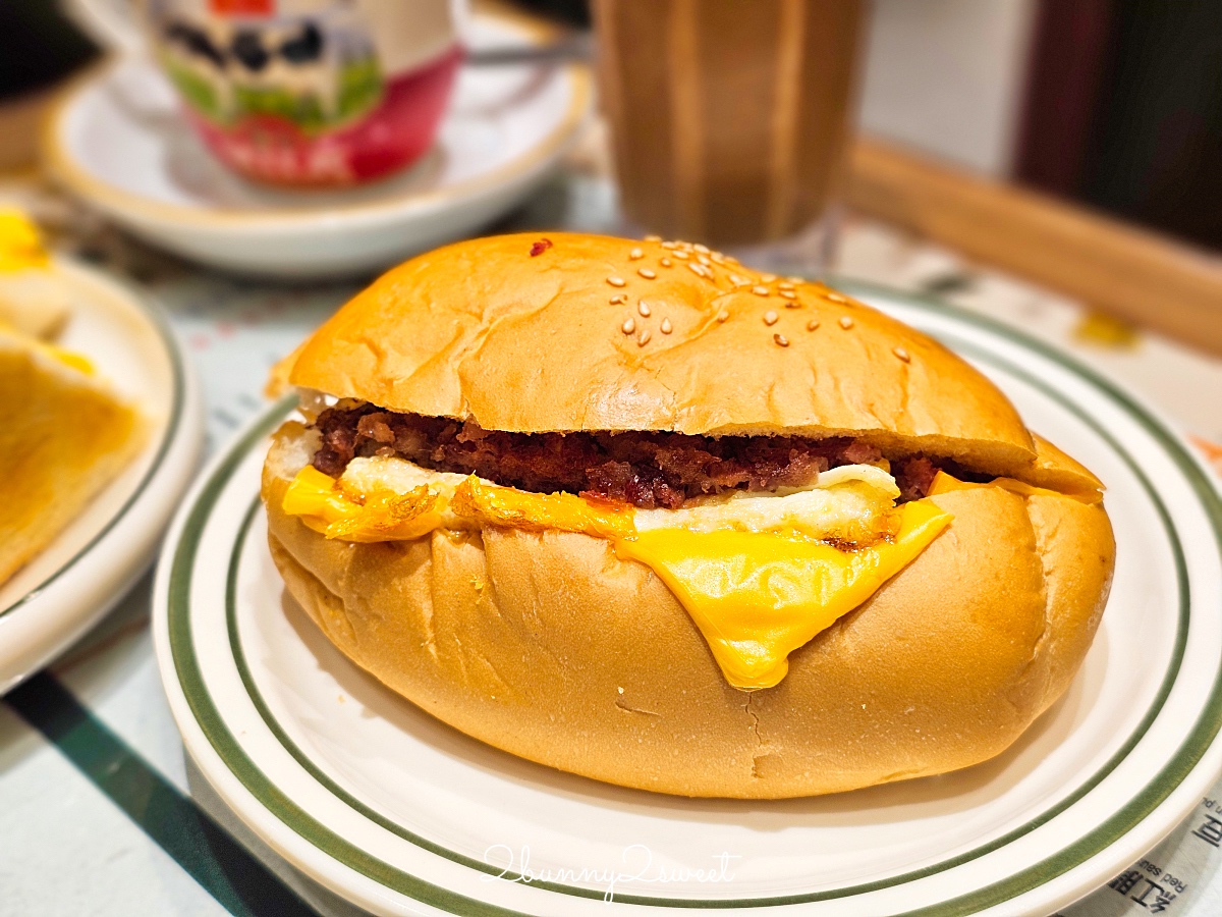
please estimate depth for the sesame seed bun at (660, 680)
Round it.
25 cm

Does the bread roll sandwich sit beyond the 39 cm mark from the camera?
nope

How far from the camera would you say the spot at pixel (762, 661) is? Round it.
24 cm

